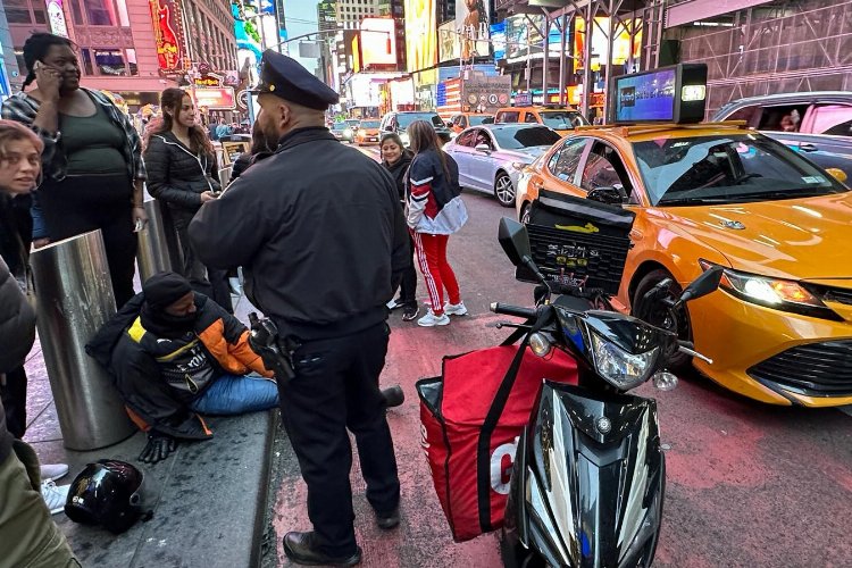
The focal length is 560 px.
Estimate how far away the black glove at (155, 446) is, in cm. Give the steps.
Endpoints: (164, 434), (150, 464)
Physical size: about 18.1 cm
Apparent size = sqrt((164 - 150)^2 + (464 - 434)^2) = 33 px
Depth = focal length * physical size / apparent size = 560 * 18.1 / 33 = 307.2 cm
